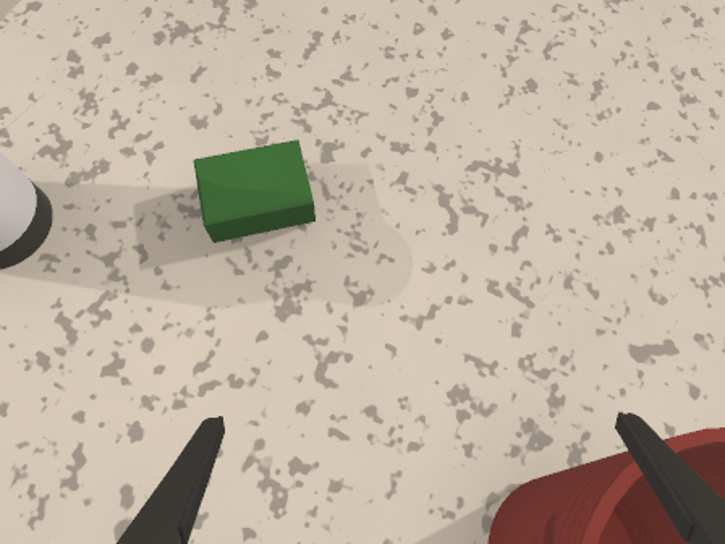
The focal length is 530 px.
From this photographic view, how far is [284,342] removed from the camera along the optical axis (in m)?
0.235

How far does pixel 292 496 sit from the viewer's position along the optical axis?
215mm

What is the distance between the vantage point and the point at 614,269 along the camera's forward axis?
25.4cm

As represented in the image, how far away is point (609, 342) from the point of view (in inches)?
9.52

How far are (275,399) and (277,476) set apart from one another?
0.030 m

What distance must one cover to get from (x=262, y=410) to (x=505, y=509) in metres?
0.102

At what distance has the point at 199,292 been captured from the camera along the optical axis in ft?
0.790

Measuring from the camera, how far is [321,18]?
0.974 ft

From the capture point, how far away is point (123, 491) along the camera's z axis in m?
0.213

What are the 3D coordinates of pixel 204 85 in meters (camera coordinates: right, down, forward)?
(-0.085, -0.100, 0.278)

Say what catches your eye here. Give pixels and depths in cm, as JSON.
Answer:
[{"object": "block", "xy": [254, 191], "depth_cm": 23.3}]

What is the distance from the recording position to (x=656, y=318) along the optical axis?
24.7cm

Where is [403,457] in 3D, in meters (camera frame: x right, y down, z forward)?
(0.017, 0.076, 0.222)

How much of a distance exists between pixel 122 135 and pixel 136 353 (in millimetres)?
113
